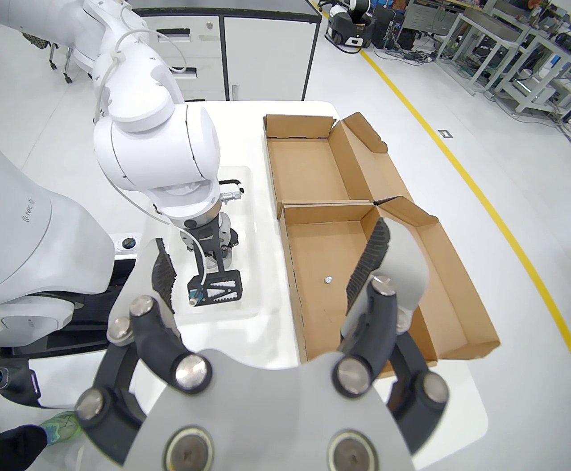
The camera sees the small bolt at (x=327, y=280) at a depth of 17 in.
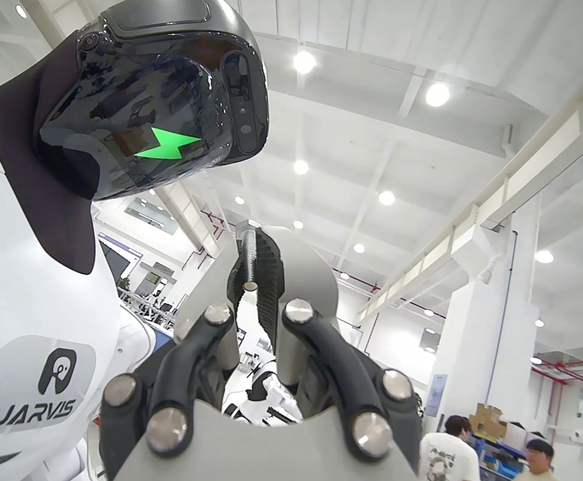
The camera sees the surface at (x=535, y=117) at a depth of 138 in.
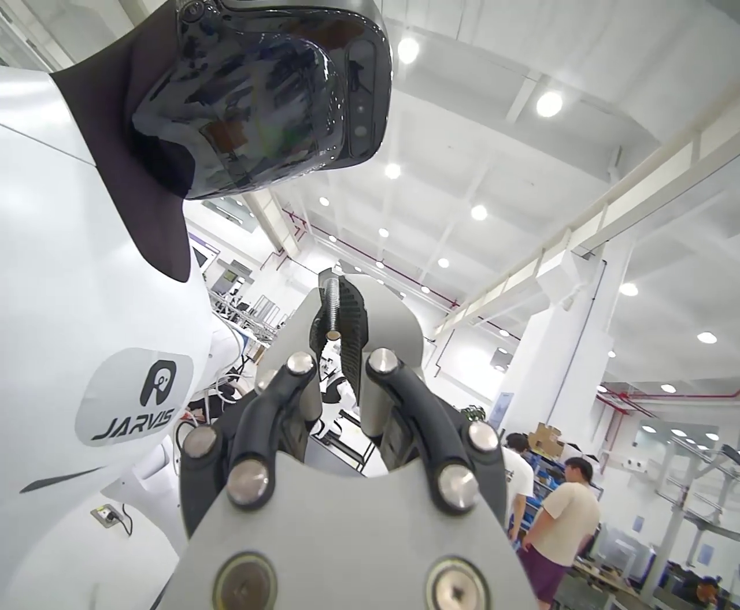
The camera sees the surface at (x=595, y=201) at a depth of 148 in.
